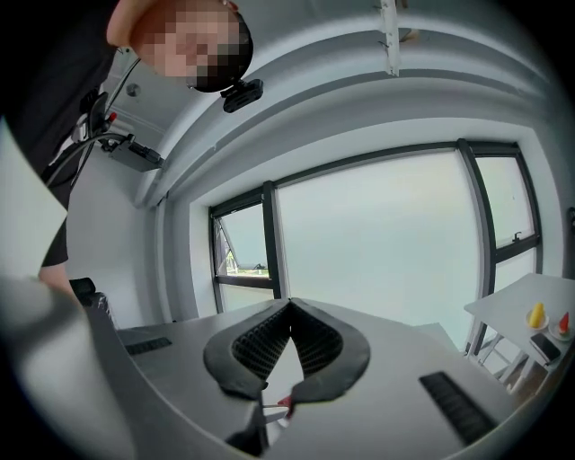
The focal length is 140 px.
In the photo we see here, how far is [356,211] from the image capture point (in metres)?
0.894

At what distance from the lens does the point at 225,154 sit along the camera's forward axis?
3.260 feet

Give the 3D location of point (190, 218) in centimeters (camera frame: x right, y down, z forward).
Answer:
(-105.7, -11.4, 127.4)

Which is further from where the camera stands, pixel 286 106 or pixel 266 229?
pixel 266 229

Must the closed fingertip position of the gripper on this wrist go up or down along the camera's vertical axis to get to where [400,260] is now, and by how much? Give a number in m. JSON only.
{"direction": "down", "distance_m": 0.158}

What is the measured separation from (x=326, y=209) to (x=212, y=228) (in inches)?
50.47

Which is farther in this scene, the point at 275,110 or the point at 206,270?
the point at 206,270

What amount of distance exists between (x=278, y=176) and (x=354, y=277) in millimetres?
955

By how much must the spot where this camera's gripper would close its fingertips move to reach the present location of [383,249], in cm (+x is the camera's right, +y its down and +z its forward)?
(63.5, 8.1, 69.5)

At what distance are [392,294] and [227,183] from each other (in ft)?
4.914

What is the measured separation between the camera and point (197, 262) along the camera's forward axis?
1263 millimetres

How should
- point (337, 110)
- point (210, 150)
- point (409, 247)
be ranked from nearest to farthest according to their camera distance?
point (337, 110) < point (409, 247) < point (210, 150)

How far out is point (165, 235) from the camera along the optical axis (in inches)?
57.41

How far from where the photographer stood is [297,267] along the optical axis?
1066 mm

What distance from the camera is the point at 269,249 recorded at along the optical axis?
3.530 ft

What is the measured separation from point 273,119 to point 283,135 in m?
0.124

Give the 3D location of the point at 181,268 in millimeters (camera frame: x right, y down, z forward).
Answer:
(-1292, 464, 1340)

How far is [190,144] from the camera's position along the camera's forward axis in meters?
0.755

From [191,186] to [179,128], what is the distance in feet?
2.753

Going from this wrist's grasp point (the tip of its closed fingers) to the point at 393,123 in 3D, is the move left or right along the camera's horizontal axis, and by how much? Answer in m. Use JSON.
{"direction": "right", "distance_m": 0.567}

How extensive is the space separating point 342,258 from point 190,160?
138.9 cm

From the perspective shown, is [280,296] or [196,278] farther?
[196,278]

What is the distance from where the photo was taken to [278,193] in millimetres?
1172

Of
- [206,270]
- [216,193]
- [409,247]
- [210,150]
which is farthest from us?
[206,270]

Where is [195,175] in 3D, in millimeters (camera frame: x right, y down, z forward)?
(-958, -549, 1174)

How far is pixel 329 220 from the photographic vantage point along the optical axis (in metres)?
0.977

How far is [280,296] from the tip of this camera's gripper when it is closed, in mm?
1022
